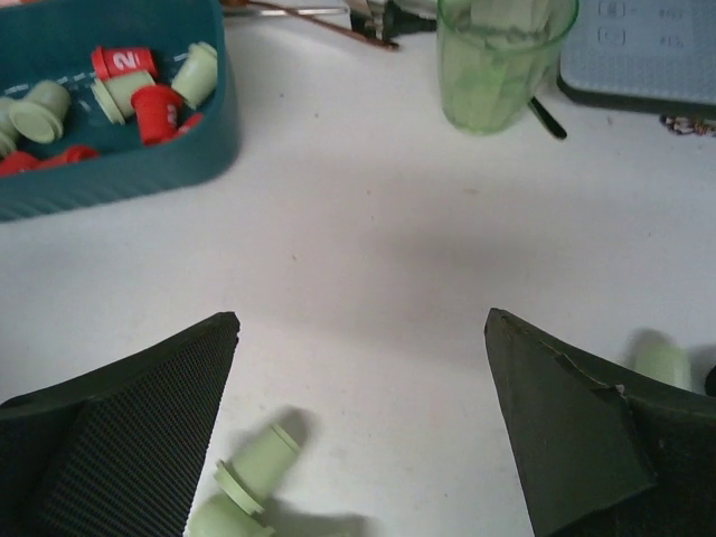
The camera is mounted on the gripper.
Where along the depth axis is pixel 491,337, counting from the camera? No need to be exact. ~0.14 m.
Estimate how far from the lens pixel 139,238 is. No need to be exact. ~0.32 m.
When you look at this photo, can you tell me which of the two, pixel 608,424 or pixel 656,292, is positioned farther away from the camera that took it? Pixel 656,292.
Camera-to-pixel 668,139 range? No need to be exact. ~0.32 m.
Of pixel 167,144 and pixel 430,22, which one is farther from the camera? Pixel 430,22.
